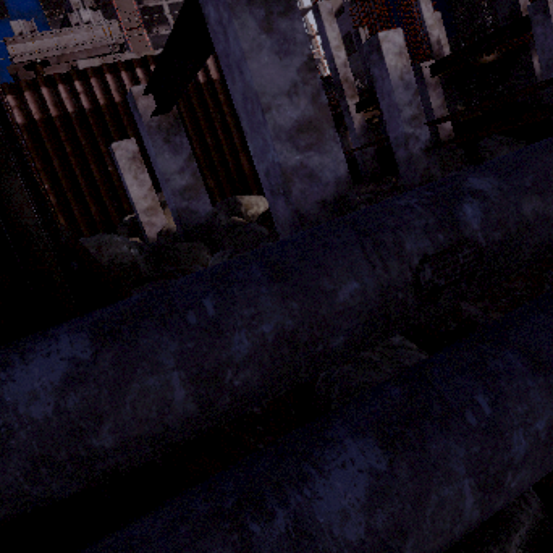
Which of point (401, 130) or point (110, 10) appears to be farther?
point (110, 10)

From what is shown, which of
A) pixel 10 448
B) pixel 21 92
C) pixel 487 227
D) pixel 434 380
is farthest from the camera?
pixel 21 92

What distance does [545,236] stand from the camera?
275 cm

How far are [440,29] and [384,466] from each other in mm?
31711

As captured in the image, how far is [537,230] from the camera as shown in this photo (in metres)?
2.70

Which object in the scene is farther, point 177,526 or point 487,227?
point 487,227

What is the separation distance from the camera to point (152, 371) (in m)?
2.04

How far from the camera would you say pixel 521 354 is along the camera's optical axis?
2.11 metres

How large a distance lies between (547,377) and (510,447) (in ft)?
1.14

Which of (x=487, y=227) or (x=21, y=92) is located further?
(x=21, y=92)

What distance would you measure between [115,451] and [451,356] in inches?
55.6

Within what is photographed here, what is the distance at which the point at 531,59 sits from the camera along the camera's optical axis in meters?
18.2

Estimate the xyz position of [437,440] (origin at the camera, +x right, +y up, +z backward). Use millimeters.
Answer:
(604, -611, -1877)

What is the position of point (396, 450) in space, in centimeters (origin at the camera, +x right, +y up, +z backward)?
(44, -63, -185)

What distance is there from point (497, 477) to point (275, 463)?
33.3 inches

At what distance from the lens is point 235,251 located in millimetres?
5633

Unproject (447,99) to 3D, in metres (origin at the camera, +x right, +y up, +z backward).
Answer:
(7.83, 8.06, -22.87)

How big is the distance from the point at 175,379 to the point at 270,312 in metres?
0.46

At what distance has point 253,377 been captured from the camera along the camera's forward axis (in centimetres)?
219

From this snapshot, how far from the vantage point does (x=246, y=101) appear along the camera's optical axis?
4.52m

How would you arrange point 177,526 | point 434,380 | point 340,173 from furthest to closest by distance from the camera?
point 340,173 → point 434,380 → point 177,526

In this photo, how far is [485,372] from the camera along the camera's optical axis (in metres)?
2.06

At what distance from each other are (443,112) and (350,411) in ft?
55.3
